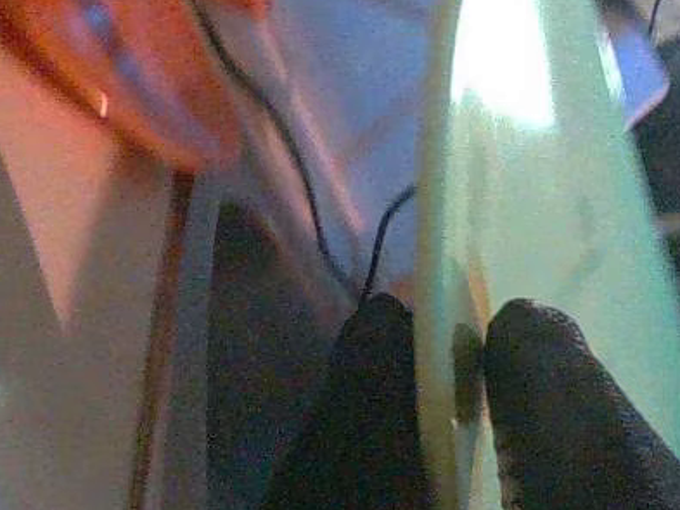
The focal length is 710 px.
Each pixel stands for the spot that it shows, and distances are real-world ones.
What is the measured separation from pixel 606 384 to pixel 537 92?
0.315ft

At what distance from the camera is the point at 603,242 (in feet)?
0.636

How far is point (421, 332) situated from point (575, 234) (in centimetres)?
11.5

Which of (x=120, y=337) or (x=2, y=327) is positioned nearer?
(x=2, y=327)

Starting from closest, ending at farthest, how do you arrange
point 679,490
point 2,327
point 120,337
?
point 679,490
point 2,327
point 120,337

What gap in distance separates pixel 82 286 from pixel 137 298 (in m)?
0.027

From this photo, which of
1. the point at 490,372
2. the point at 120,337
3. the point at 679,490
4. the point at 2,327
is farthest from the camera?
the point at 120,337

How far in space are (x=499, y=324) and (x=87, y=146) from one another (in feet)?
0.529

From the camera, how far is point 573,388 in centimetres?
7.0

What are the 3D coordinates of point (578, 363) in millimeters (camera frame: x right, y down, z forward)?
(26, 12, 74)

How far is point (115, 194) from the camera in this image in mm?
218

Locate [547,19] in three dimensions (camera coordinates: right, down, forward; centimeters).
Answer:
(4.6, -5.2, 15.4)

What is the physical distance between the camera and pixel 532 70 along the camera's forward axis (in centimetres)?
14.8

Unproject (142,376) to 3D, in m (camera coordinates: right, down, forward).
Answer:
(-0.051, 0.032, 0.187)

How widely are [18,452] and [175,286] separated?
10.6 centimetres

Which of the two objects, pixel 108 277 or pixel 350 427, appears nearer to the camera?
pixel 350 427

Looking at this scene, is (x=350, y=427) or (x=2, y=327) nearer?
(x=350, y=427)

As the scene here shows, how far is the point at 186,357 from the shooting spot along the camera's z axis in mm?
217

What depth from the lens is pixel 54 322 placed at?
160 mm

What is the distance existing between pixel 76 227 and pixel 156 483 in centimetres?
6.8

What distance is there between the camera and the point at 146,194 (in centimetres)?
24.2

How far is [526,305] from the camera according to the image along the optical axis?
0.086m

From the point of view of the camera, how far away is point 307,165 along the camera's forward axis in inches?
20.63
